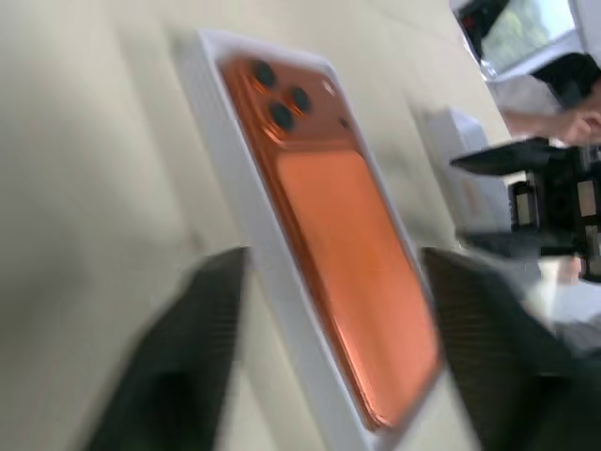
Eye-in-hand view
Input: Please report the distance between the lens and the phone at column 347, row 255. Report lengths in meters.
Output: 0.154 m
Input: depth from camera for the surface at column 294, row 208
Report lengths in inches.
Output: 5.5 in
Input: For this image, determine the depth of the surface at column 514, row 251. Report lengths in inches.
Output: 7.9 in
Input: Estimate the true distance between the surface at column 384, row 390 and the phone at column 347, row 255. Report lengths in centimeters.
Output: 5.4 cm
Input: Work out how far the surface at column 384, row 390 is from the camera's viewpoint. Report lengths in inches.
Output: 5.4 in
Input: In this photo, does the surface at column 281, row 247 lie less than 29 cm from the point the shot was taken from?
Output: yes
